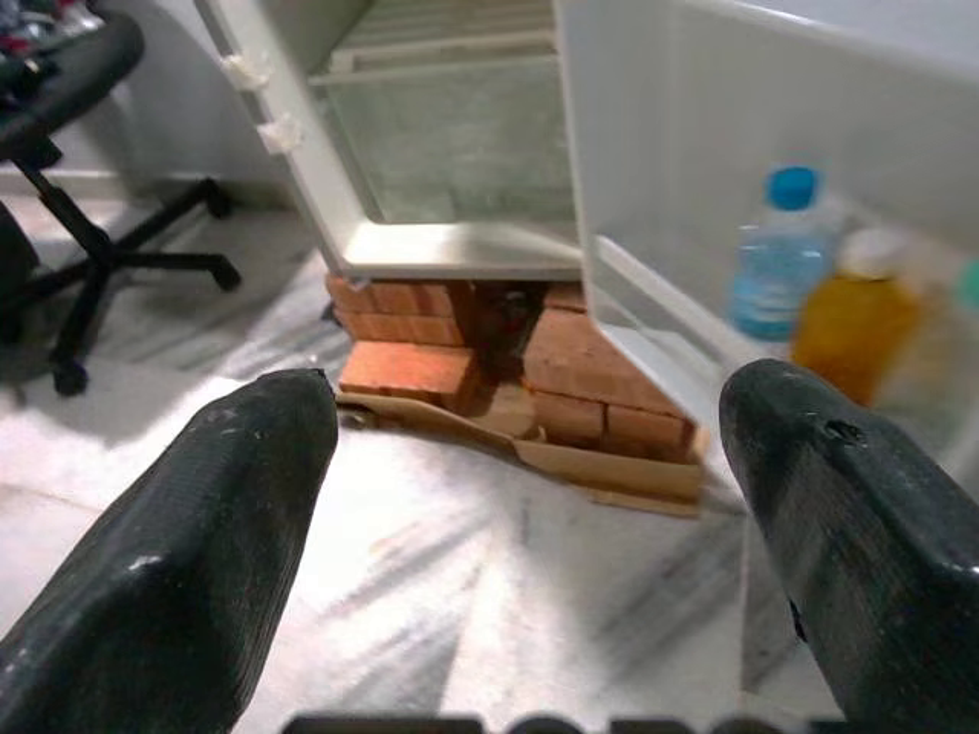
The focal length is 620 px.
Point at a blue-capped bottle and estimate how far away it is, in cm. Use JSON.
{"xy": [787, 251], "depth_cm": 44.0}
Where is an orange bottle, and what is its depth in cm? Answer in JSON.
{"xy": [858, 320], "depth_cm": 40.6}
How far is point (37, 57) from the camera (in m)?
1.013
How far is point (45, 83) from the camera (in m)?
0.995
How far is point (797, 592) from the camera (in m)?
0.080
